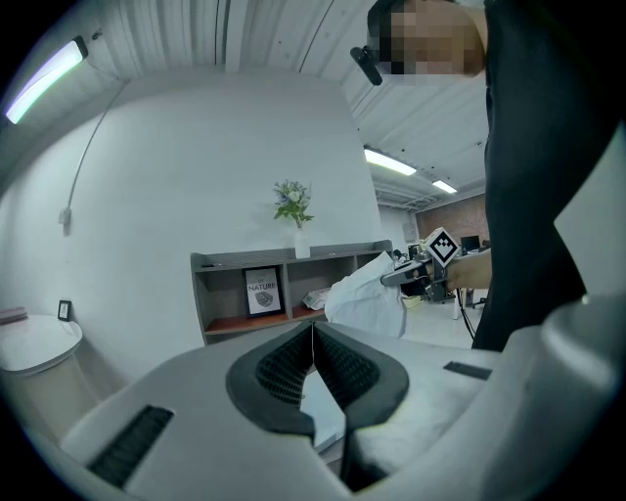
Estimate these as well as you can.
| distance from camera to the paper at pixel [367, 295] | 36.0 cm. |
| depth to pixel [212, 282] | 51.9 cm. |
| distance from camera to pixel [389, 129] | 169.2 cm. |
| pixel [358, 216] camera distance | 82.5 cm. |
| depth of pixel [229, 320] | 49.7 cm. |
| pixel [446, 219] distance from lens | 403.7 cm. |
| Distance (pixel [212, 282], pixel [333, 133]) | 111.8 cm. |
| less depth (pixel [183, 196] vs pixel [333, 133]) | Pixel [183, 196]. |
